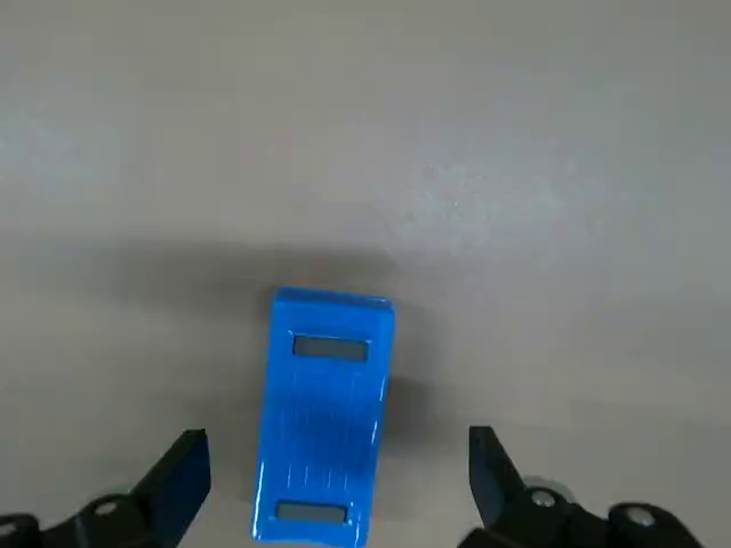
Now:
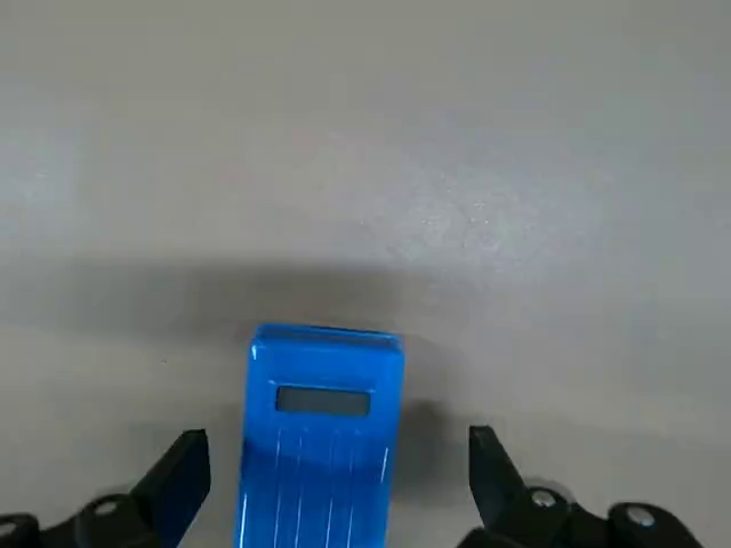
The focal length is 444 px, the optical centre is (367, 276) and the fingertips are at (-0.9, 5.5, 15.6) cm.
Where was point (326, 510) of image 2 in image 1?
[329, 448]
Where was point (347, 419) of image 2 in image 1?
[349, 364]
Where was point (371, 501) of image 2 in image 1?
[366, 440]
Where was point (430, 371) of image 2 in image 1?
[418, 342]
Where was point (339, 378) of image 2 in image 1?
[344, 330]
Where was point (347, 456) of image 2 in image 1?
[348, 395]
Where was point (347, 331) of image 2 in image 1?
[350, 295]
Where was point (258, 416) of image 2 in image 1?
[278, 360]
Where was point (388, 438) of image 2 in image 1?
[382, 382]
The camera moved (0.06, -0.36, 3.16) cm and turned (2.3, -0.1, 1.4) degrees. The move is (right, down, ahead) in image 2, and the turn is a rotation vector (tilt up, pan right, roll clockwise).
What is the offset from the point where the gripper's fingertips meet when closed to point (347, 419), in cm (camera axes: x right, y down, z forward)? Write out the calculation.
Match in image 1: (349, 364)
Lens distortion: small
With the camera's turn undone = (349, 364) rotated by (-2.3, 0.1, -1.4) degrees = (352, 383)
Shift in y = 383 - 419 = -36 px
Pixels from centre = 383 - 276 = 107 px
Depth = (focal length * move down - pixels from centre * move ahead) / shift = (444 * (-0.36) - 107 * 3.16) / (-36) = (-159.84 - 338.12) / (-36) = -497.96 / (-36) = 13.8 cm
Right of the camera = (x - centre x) * depth / focal length = (347 - 367) * 13.8 / 444 = -0.6 cm
Down from the camera = (y - centre y) * depth / focal length = (419 - 276) * 13.8 / 444 = 4.4 cm
Offset = (right, down, depth) - fingertips = (-0.6, 4.4, 13.8) - (-0.9, 5.5, 15.6) = (0.3, -1.1, -1.8) cm
Would closing now pinch that exact spot? maybe
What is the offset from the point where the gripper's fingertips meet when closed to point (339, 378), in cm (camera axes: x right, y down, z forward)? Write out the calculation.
Match in image 1: (344, 330)
Lens distortion: small
With the camera's turn undone = (344, 330) rotated by (-2.3, 0.1, -1.4) degrees = (346, 349)
Shift in y = 349 - 378 = -29 px
Pixels from centre = 349 - 276 = 73 px
Depth = (focal length * move down - pixels from centre * move ahead) / shift = (444 * (-0.36) - 73 * 3.16) / (-29) = (-159.84 - 230.68) / (-29) = -390.52 / (-29) = 13.5 cm
Right of the camera = (x - centre x) * depth / focal length = (339 - 367) * 13.5 / 444 = -0.9 cm
Down from the camera = (y - centre y) * depth / focal length = (378 - 276) * 13.5 / 444 = 3.1 cm
Offset = (right, down, depth) - fingertips = (-0.9, 3.1, 13.5) - (-0.9, 5.5, 15.6) = (0.0, -2.4, -2.1) cm
Would closing now pinch that exact spot? no
